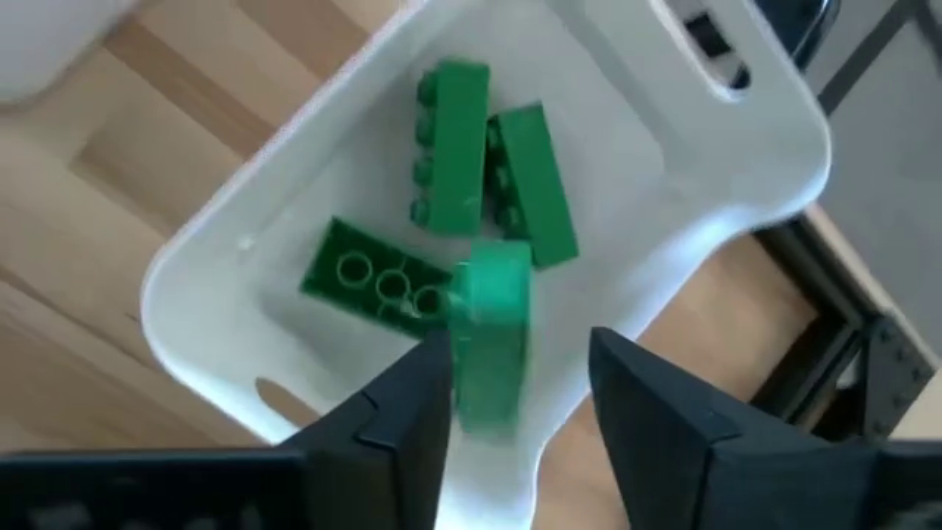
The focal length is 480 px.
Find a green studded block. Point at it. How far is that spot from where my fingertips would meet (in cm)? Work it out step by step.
Where the fingertips would meet: pixel (526, 347), depth ≈ 10.9 cm
Green studded block: pixel (524, 183), depth ≈ 19.0 cm
Forward = object depth − fingertip depth = 19.0 − 10.9 = 8.1 cm
Right of the fingertips ≈ 0.7 cm
Down from the fingertips ≈ -5.1 cm
Distance = √(forward² + right² + down²) = √(8.1² + 0.7² + (-5.1)²) = 9.6 cm
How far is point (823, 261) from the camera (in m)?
0.266
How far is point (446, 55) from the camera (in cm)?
20.7
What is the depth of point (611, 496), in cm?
26.5
